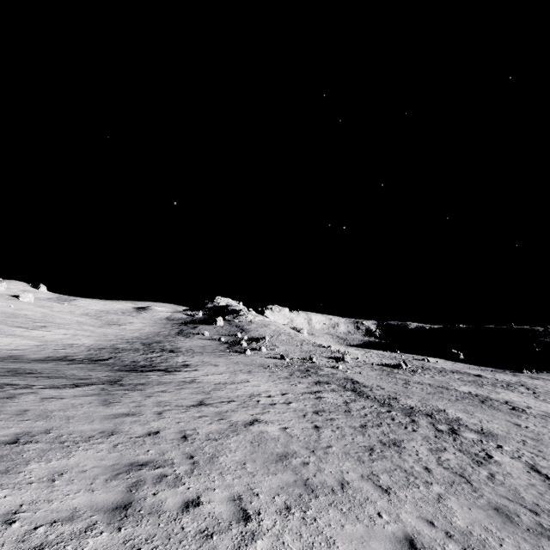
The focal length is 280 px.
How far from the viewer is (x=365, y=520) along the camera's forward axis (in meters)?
5.70

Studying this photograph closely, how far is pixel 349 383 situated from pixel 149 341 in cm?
4210

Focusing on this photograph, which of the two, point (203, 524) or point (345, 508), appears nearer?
point (203, 524)

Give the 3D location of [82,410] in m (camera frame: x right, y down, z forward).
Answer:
(-6.80, 4.79, 9.73)

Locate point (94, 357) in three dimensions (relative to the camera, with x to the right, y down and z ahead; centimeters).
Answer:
(-1994, 918, 3045)

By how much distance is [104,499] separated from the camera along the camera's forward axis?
4930mm

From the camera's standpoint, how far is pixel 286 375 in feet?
98.5

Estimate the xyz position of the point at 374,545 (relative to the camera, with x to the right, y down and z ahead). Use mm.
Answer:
(1786, 4864, 4949)

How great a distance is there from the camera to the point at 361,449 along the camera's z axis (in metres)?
10.2

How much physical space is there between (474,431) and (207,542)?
1784 centimetres

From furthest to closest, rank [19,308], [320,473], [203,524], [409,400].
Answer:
[19,308] → [409,400] → [320,473] → [203,524]

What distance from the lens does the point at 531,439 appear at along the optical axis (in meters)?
15.8

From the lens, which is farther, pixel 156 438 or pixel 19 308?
pixel 19 308

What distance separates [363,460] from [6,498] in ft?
29.7

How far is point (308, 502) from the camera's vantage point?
239 inches

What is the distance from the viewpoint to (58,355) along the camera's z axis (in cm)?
2939

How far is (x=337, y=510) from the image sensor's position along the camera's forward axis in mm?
5891

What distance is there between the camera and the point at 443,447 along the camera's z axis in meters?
12.2

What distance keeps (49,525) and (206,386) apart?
49.8 feet

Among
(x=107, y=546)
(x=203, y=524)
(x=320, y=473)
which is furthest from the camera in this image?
(x=320, y=473)

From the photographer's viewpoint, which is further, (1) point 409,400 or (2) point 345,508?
(1) point 409,400

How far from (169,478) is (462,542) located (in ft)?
20.2

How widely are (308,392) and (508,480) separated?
13483 millimetres
